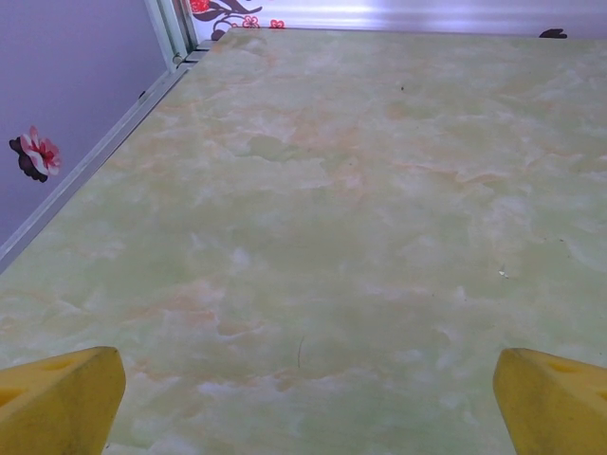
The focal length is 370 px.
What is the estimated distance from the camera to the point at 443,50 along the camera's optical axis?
356 millimetres

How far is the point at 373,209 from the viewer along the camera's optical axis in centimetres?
22.4

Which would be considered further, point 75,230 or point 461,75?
point 461,75

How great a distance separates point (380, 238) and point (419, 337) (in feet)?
0.20

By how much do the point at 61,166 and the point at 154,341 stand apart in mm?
235

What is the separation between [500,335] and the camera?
0.548 ft

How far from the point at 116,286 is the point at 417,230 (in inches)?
6.62

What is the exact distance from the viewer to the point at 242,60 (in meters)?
0.37

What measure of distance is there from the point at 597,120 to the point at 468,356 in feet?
0.72

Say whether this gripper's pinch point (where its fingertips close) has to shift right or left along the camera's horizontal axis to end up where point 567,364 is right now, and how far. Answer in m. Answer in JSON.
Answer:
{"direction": "right", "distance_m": 0.056}

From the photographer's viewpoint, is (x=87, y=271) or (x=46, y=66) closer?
(x=87, y=271)

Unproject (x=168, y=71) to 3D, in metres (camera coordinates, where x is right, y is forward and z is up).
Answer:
(-0.162, 0.444, 0.187)

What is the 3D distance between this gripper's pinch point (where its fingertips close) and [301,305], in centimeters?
8.9

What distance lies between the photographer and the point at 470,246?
20.0 centimetres

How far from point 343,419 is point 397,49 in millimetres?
340

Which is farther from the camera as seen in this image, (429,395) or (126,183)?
(126,183)

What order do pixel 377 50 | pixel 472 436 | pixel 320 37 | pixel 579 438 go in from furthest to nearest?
pixel 320 37
pixel 377 50
pixel 472 436
pixel 579 438

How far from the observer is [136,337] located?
0.18 meters

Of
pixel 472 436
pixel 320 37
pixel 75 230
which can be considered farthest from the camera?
pixel 320 37

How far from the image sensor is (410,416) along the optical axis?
14.7 cm

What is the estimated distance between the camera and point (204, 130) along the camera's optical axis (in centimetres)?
29.2

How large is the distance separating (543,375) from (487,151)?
20.9 centimetres

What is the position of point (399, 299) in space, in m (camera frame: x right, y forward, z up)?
(0.047, 0.183, -0.035)

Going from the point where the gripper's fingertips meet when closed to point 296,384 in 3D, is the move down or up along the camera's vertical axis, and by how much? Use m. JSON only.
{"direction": "down", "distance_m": 0.037}

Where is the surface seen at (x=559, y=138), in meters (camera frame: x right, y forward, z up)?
(0.177, 0.256, 0.061)

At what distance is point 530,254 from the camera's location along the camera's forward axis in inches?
7.66

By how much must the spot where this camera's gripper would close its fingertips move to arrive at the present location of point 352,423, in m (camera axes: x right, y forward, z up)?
(0.018, 0.052, -0.048)
